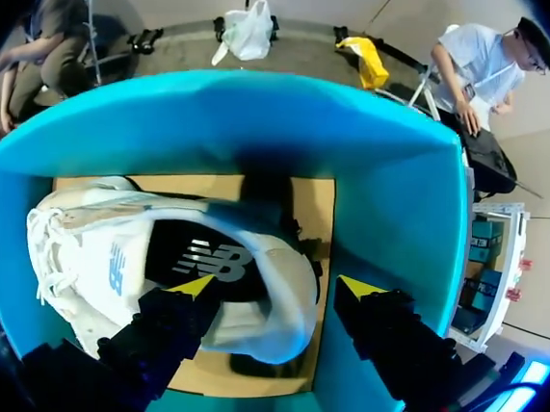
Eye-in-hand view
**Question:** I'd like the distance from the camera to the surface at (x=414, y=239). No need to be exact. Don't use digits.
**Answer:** eighty-seven millimetres

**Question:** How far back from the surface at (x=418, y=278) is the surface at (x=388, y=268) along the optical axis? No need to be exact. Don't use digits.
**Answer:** twenty-six millimetres

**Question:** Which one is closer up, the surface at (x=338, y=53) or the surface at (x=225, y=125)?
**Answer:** the surface at (x=225, y=125)

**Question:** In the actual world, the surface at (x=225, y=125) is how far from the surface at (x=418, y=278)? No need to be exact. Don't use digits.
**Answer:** one hundred fifteen millimetres

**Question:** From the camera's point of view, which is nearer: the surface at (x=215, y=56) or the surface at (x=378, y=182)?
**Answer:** the surface at (x=378, y=182)

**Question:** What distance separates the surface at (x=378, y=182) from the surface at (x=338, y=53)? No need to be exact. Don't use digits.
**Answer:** one thousand four hundred twenty-four millimetres

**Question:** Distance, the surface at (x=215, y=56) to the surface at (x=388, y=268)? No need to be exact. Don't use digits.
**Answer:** one thousand three hundred seven millimetres

